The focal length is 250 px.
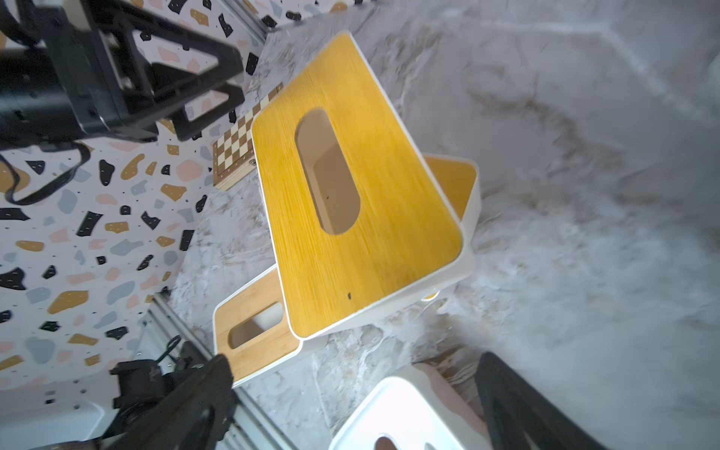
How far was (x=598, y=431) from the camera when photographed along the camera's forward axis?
0.710 ft

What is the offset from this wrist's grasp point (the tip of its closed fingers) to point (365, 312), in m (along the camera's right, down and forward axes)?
(0.006, 0.001, 0.061)

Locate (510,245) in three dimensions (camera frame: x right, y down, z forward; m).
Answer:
(0.175, 0.023, 0.281)

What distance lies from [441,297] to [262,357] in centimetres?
25.4

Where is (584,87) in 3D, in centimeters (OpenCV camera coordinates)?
(25.8, -14.3, 28.2)

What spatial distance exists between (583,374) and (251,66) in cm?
89.6

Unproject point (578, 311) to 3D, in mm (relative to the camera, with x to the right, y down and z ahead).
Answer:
(214, 78, 240)

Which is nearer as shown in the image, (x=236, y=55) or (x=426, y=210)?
(x=426, y=210)

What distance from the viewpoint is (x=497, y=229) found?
0.959ft

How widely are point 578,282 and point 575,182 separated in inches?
3.81

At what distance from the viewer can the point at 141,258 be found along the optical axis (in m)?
0.624

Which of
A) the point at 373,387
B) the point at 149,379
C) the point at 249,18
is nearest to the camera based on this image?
the point at 373,387

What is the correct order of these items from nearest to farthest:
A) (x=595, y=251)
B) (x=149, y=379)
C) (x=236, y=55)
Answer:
(x=236, y=55), (x=595, y=251), (x=149, y=379)

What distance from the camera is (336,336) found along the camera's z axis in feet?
1.199

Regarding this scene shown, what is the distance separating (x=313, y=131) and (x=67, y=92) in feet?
0.482

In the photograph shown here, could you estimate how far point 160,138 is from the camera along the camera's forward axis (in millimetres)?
601

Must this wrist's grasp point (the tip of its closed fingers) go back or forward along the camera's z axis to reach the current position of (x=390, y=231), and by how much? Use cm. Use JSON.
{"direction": "forward", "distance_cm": 5.6}

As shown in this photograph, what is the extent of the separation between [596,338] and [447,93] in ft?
1.045

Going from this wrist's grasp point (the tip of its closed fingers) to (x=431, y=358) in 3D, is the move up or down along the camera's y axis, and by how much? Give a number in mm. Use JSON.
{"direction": "down", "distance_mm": 96}

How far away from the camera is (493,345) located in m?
0.268

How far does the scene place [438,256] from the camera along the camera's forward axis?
13.4cm

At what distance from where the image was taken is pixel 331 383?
0.352m

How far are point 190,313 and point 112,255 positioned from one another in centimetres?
22.5

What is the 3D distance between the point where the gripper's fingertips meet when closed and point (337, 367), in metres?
0.293

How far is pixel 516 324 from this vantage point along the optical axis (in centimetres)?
26.2

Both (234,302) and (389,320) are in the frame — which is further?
(234,302)

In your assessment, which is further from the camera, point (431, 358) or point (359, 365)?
point (359, 365)
